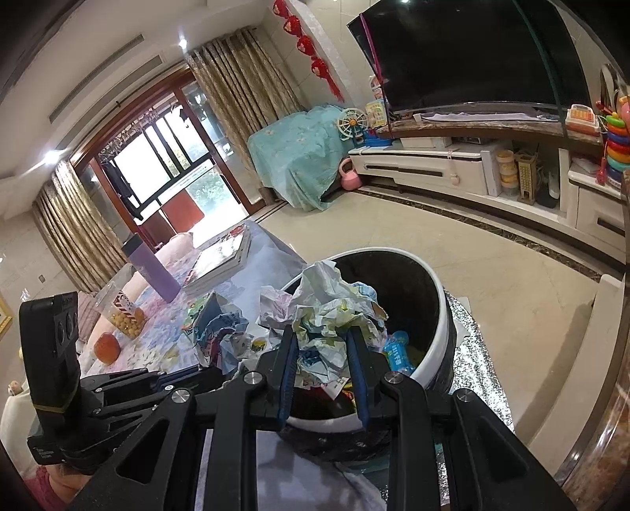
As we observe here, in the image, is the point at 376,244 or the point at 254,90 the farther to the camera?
the point at 254,90

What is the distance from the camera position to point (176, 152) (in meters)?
2.639

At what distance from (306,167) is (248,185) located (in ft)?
3.820

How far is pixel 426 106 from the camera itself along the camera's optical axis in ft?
3.485

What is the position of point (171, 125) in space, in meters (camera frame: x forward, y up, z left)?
(2.378, 1.962, 2.006)

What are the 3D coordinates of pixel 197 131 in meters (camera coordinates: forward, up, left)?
(2.152, 1.568, 1.385)

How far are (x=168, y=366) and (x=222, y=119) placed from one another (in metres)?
2.610

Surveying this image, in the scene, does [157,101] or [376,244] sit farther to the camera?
[157,101]

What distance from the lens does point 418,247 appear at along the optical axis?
980 millimetres

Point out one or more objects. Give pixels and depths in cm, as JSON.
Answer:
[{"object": "snack jar", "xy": [122, 311], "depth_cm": 44.7}, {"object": "purple bottle", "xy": [152, 267], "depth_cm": 46.4}, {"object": "crumpled paper ball", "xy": [335, 311], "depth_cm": 11.7}, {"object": "bin", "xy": [441, 326], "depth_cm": 14.4}]

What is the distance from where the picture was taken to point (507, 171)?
670 millimetres

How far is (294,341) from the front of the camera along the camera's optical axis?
10.8 cm

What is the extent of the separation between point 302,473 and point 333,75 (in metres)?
2.265

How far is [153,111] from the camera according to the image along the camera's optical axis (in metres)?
1.983

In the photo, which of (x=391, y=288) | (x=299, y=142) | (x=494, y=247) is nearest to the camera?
(x=391, y=288)

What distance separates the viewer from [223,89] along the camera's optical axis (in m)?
1.924

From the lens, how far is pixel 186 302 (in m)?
0.445

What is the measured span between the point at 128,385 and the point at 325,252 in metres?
1.275
